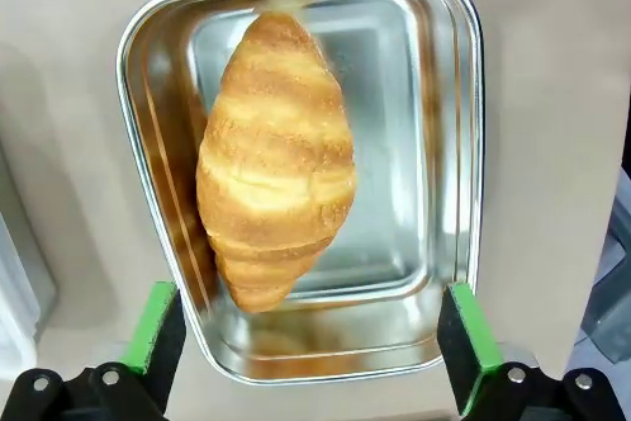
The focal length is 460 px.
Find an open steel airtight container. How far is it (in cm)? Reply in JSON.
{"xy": [463, 117], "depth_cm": 16.6}
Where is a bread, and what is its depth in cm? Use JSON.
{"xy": [275, 174], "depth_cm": 17.2}
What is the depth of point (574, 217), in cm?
23.5
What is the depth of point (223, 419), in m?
0.310
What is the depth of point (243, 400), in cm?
29.9
